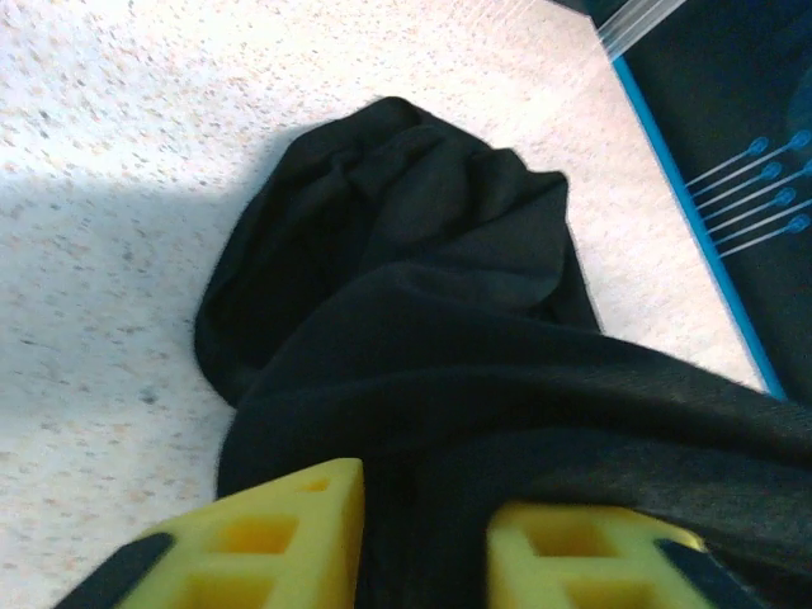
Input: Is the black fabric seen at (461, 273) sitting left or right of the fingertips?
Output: right
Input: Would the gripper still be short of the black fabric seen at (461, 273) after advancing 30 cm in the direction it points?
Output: nope
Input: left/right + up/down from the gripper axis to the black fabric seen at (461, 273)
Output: 2.4 cm to the right / 2.9 cm down
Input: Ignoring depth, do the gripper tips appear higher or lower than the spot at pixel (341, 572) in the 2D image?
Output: higher
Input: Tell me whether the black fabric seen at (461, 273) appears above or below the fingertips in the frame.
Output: above
